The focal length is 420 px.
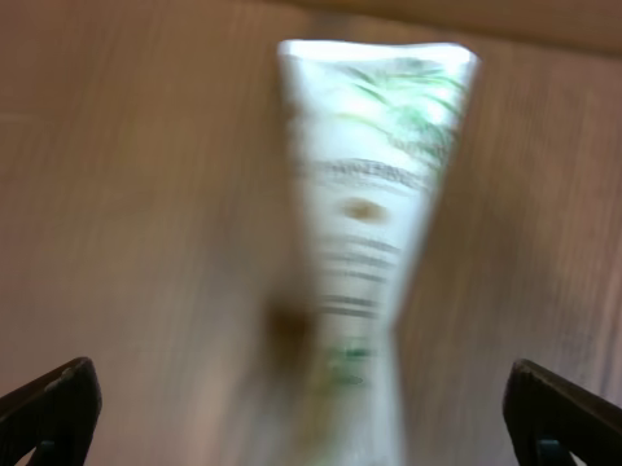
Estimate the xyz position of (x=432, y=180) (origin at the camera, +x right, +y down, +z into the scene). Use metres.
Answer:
(0.056, -0.024, 0.196)

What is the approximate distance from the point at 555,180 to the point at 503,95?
0.046 m

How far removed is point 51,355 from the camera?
0.197 meters

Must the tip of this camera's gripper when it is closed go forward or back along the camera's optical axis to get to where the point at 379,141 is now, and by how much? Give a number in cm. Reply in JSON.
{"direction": "forward", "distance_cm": 5.6}

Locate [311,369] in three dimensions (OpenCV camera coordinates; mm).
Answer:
(0, 61, 189)

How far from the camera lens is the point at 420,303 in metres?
0.190

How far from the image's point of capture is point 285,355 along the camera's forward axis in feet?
0.626

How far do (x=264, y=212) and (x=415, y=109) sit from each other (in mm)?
83

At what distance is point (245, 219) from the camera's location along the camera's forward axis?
0.655ft

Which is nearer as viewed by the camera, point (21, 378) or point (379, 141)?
point (379, 141)

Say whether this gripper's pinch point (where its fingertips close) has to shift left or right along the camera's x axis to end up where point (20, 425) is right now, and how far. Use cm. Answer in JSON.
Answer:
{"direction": "left", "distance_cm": 4.6}

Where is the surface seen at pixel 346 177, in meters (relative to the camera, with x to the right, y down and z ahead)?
(0.013, -0.020, 0.150)

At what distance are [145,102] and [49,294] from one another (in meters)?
0.106

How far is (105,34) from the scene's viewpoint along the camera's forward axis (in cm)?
21.7

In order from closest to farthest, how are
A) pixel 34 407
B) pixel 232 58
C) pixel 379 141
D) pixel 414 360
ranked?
pixel 34 407 < pixel 379 141 < pixel 414 360 < pixel 232 58

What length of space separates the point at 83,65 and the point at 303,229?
0.146 m

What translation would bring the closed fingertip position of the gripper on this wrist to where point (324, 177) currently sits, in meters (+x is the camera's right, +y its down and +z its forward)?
(0.008, -0.054, 0.055)

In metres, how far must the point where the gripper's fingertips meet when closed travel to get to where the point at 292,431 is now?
0.106

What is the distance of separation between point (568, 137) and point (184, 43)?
192mm

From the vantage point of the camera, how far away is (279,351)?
191 millimetres

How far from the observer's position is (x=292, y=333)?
0.192 meters

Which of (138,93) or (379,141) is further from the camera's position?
(138,93)

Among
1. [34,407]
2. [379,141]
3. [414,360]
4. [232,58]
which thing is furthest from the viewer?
[232,58]

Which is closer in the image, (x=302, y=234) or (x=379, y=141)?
(x=379, y=141)

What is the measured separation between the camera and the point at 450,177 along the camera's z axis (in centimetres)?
19.6

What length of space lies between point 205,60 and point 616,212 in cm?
20.7

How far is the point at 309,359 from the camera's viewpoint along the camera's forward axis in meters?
0.190
